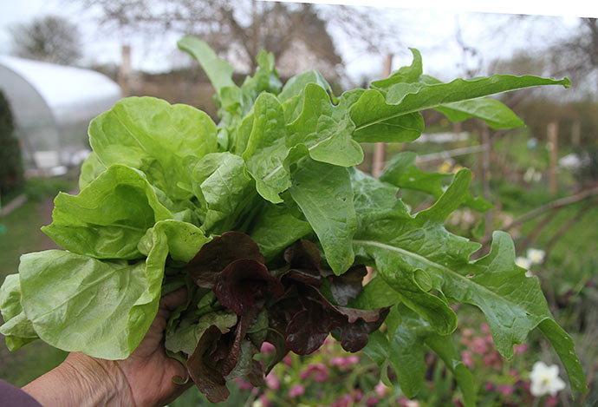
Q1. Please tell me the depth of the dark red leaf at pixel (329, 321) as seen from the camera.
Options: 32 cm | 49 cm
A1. 49 cm

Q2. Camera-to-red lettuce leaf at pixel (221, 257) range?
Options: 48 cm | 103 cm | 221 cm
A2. 48 cm

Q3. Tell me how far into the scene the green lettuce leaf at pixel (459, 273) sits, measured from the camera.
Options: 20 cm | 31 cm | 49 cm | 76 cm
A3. 49 cm

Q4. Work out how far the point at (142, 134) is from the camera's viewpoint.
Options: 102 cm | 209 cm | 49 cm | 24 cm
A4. 49 cm

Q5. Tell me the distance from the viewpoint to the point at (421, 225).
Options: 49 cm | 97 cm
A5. 49 cm

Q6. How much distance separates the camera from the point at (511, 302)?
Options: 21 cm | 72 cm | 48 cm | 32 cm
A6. 48 cm

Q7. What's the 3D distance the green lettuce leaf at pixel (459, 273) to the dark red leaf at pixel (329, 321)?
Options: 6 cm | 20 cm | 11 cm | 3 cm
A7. 11 cm

